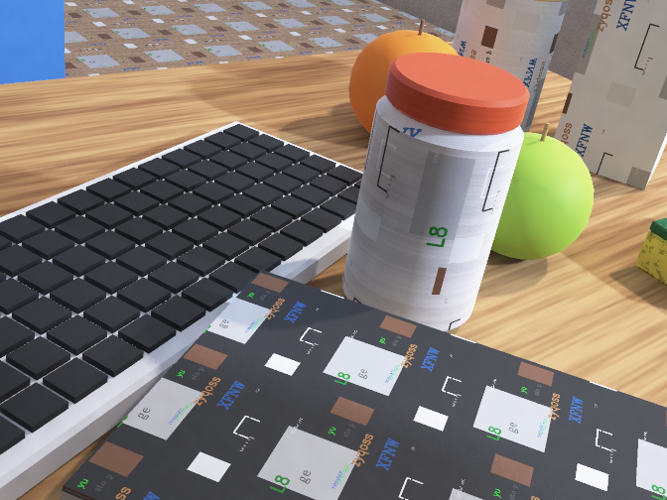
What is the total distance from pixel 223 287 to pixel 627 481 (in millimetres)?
184

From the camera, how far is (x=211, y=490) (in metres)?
0.24

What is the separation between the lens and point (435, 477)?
263 millimetres

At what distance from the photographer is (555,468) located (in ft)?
0.90

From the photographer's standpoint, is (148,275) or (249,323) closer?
(249,323)

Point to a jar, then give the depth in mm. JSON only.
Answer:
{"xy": [434, 187], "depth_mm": 340}

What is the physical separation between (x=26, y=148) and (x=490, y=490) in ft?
1.15

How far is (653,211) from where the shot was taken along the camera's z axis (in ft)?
1.80

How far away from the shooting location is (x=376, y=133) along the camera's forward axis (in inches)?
13.88

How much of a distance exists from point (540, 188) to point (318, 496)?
9.09 inches

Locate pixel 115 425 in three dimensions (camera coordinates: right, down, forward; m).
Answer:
(-0.080, 0.065, 0.305)

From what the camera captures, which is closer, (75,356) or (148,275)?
(75,356)

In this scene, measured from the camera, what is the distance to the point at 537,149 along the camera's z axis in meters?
0.43

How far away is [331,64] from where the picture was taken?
705 mm

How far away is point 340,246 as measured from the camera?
426mm

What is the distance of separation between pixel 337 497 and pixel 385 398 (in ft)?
0.17

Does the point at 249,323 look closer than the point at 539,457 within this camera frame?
No

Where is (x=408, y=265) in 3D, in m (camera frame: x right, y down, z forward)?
(0.033, 0.007, 0.360)
